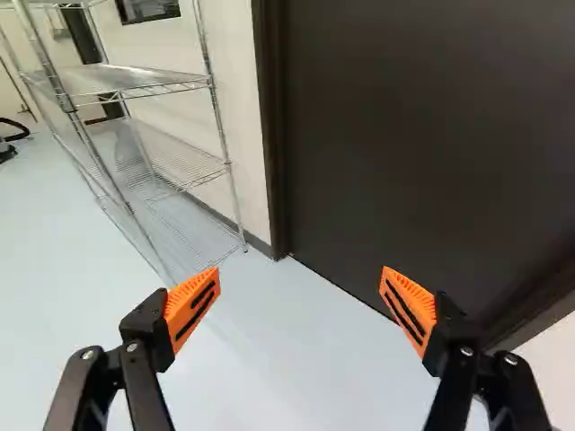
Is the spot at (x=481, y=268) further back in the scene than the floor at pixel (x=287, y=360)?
no
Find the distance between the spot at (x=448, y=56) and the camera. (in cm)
Around 44.8 cm.
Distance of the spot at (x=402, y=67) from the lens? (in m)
Around 0.506 m.
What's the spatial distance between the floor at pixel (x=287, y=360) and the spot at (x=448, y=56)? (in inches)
About 41.4 in apart.
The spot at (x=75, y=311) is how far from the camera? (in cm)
Roughly 97.8 cm from the viewpoint.
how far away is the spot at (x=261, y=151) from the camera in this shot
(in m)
Close to 0.839 m.
